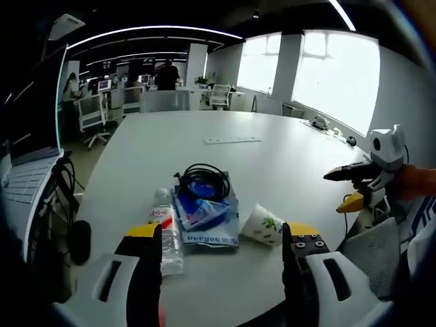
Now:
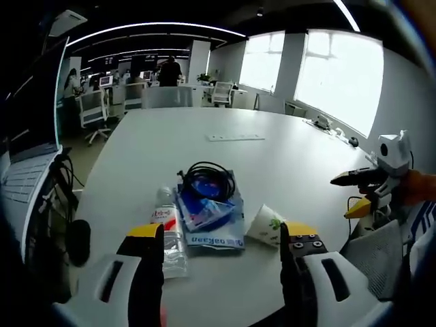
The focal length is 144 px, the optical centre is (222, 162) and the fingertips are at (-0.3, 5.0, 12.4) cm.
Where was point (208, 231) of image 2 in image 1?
[204, 231]
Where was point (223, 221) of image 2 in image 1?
[218, 220]
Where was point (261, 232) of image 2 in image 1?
[255, 231]
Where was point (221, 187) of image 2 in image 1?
[217, 187]
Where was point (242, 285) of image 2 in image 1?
[237, 282]
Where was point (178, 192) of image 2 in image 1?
[175, 193]
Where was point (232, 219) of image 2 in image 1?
[227, 218]
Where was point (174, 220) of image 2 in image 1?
[171, 218]
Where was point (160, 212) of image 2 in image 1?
[157, 211]
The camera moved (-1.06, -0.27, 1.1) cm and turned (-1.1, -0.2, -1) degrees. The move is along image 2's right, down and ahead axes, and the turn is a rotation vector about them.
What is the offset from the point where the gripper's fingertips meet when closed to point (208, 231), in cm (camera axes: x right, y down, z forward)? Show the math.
In image 1: (204, 231)
Lens distortion: small
With the camera's turn undone = (204, 231) rotated by (1.1, 0.2, 1) degrees = (204, 227)
Shift in x = 204 − 208 = -4 px, too small to triangulate
Depth by eye ≈ 24.6 cm
Right of the camera ≈ -2.5 cm
Down from the camera ≈ 12.9 cm
From the fingertips = (right, down, depth) − fingertips = (-2.5, 12.9, 24.6) − (-0.3, 5.0, 12.4) = (-2.2, 7.9, 12.2) cm
Between the fingers? no
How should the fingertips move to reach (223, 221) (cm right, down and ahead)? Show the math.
In image 1: (218, 220)
Lens distortion: small
With the camera's turn undone = (218, 220) rotated by (1.1, 0.2, 1) degrees = (218, 217)
Shift in x = 218 − 223 = -5 px, too small to triangulate
Depth by eye ≈ 26.7 cm
Right of the camera ≈ 0.3 cm
Down from the camera ≈ 11.5 cm
From the fingertips = (right, down, depth) − fingertips = (0.3, 11.5, 26.7) − (-0.3, 5.0, 12.4) = (0.6, 6.5, 14.3) cm
Between the fingers? no
